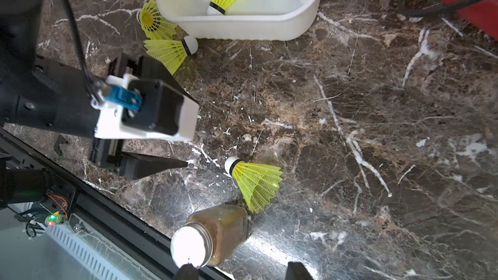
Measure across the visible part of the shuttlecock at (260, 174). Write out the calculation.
Physical size ≈ 5.2 cm
Edges: (239, 187), (274, 166)
Apparent size = √((274 − 239)² + (187 − 166)²) = 41 px
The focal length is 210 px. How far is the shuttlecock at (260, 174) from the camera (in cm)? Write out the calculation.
Distance from the camera = focal length × physical size / apparent size = 210 × 5.2 / 41 = 26.6 cm
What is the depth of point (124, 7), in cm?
44.1
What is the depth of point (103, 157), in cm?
19.2
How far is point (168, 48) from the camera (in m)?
0.342
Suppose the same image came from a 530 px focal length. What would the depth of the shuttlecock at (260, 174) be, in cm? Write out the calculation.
Distance from the camera = focal length × physical size / apparent size = 530 × 5.2 / 41 = 67.2 cm
